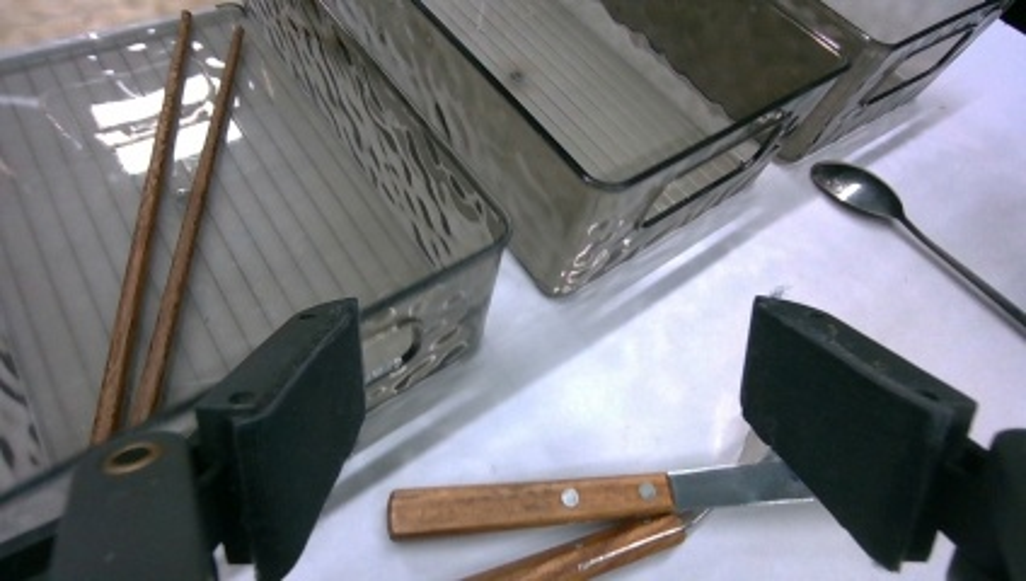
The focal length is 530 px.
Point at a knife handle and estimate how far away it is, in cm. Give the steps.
Pixel: (490, 507)
Edges: (387, 515), (669, 490)
Apparent size = sqrt((669 - 387)^2 + (515 - 490)^2) = 283 px
Actual size: about 9.7 cm
Distance from the camera = focal length * actual size / apparent size = 530 * 9.7 / 283 = 18.2 cm
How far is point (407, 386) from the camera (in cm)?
19.8
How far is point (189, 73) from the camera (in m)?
0.273
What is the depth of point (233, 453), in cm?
6.1
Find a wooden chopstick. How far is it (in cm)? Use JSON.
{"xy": [122, 335], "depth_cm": 19.2}
